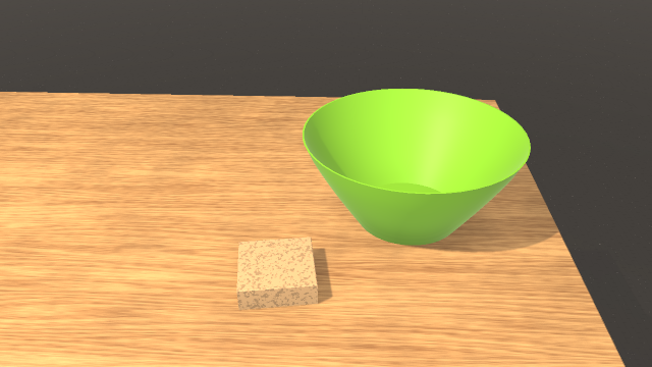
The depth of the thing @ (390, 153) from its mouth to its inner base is 10.3 cm.
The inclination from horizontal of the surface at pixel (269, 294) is 88°.
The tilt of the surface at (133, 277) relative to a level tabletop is 0°.
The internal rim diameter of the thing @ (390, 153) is 23.7 cm.
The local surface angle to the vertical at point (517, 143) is 24°.
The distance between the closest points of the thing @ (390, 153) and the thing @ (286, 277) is 5.0 cm.
